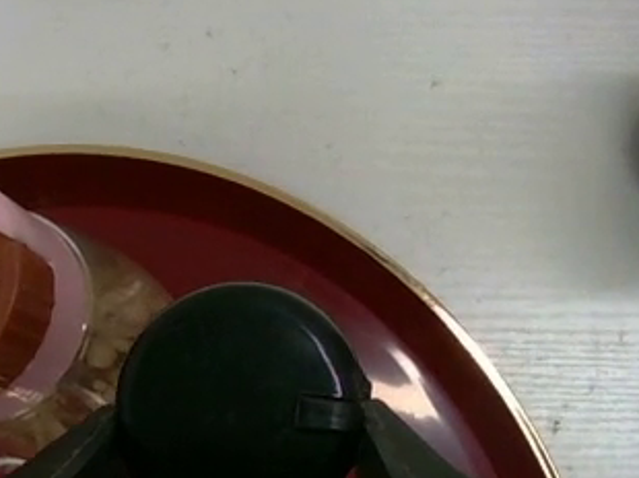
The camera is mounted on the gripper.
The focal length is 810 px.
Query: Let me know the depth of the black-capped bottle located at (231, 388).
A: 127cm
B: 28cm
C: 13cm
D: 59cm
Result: C
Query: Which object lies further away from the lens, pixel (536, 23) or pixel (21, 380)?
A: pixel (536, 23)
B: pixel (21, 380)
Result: A
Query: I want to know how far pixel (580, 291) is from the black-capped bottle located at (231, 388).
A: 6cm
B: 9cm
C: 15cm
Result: C
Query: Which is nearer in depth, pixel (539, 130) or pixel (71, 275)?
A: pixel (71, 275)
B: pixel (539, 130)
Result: A
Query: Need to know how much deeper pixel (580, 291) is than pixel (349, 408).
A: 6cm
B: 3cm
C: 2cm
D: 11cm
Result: D
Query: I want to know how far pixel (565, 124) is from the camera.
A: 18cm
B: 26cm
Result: B
